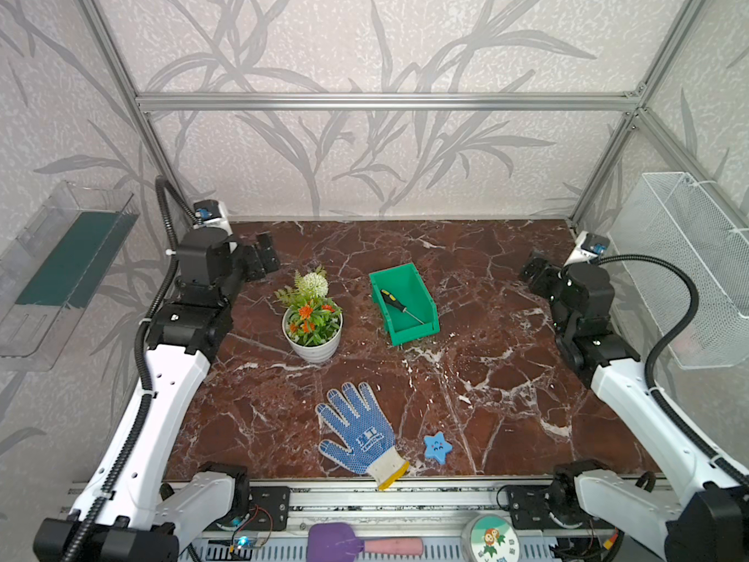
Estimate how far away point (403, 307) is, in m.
1.026
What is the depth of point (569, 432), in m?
0.846
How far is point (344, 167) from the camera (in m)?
1.141
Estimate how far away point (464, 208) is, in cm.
126.6
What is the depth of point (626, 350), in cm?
57.9
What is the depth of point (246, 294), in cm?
106.8
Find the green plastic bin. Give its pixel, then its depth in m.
(403, 299), 1.053 m
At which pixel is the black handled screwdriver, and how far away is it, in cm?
(391, 298), 102.9 cm
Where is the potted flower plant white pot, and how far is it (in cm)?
(311, 322), 82.4 cm
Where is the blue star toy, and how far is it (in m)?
(437, 446), 0.811 m
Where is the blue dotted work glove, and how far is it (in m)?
(371, 449), 0.819 m
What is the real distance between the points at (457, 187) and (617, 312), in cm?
54.9
